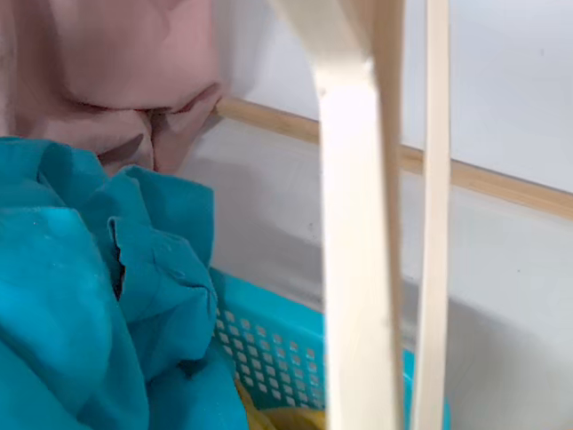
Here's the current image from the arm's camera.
between the spot at (79, 13) and the spot at (338, 175) which is further from camera
Format: JSON
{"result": "spot at (79, 13)"}
between the spot at (54, 285) and the spot at (353, 185) which is further from camera
Format: JSON
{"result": "spot at (54, 285)"}
between the spot at (336, 306) and the spot at (562, 44) which is further from camera
Format: JSON
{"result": "spot at (562, 44)"}
From this vantage point, how far off is the spot at (257, 115), in mm? Format: JSON
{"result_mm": 548}
